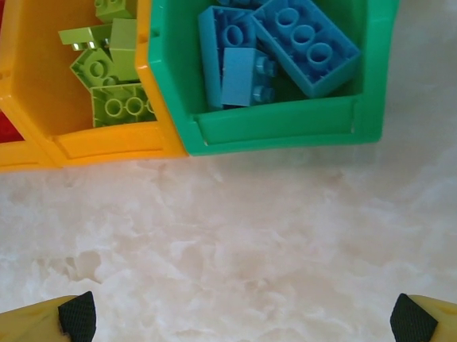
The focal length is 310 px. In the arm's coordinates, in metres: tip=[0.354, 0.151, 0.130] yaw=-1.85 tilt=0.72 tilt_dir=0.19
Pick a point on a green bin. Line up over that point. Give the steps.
Green bin: at (280, 131)
Spot straight below the gripper: (308, 278)
Offset right in the picture ≈ -0.005 m
Offset up in the picture ≈ 0.086 m
Picture right, in the arm's axes = (cos(yaw), sin(yaw)) = (cos(-1.85), sin(-1.85)) = (-0.276, -0.961)
Picture up, in the arm's axes = (-sin(yaw), cos(yaw)) = (0.961, -0.276)
Move = offset right × picture right + offset up × picture up = -0.005 × (-0.276, -0.961) + 0.086 × (0.961, -0.276) = (0.084, -0.019) m
Goal = tip + move = (0.354, 0.151) + (0.084, -0.019) = (0.438, 0.132) m
Length of the move = √(0.084² + (-0.019)²) = 0.086 m
Already lined up (within 0.02 m)? 0.086 ≥ 0.02, so no
